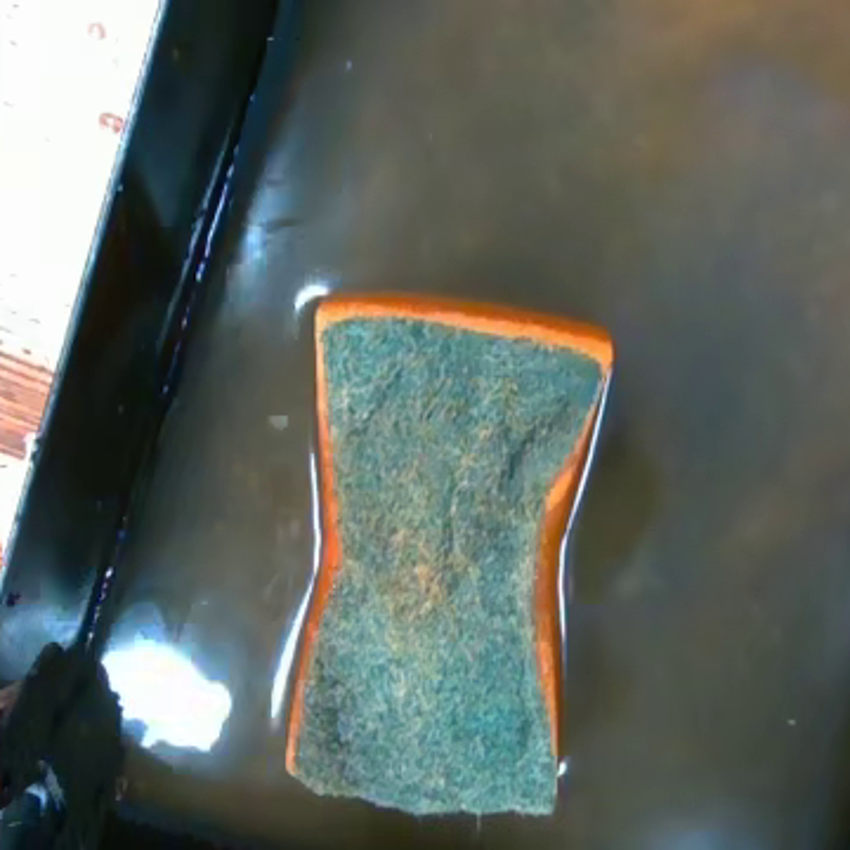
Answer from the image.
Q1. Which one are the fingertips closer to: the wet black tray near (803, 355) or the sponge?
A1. It's the sponge that's closer.

